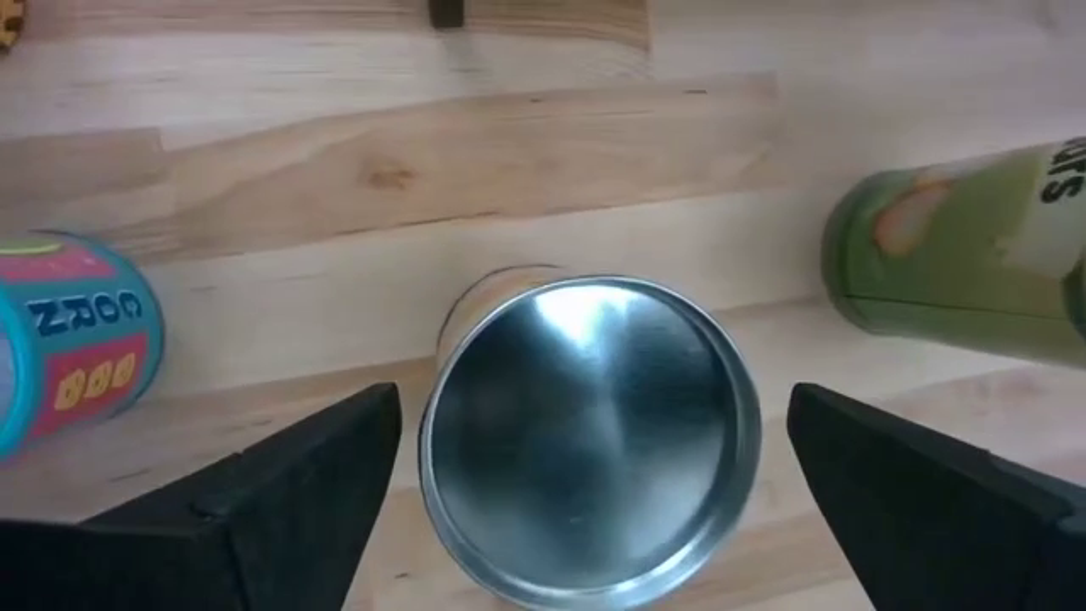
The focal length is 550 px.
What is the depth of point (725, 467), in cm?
11.5
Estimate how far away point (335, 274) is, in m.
0.19
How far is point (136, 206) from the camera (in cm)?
17.6
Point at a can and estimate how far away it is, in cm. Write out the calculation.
Location: (589, 433)
Endpoints: (421, 422), (757, 465)
Size in the image = sqrt((757 - 421)^2 + (465 - 422)^2) = 339 px
Physical size ≈ 7.0 cm
Depth = focal length * physical size / size in the image = 550 * 7.0 / 339 = 11.4 cm
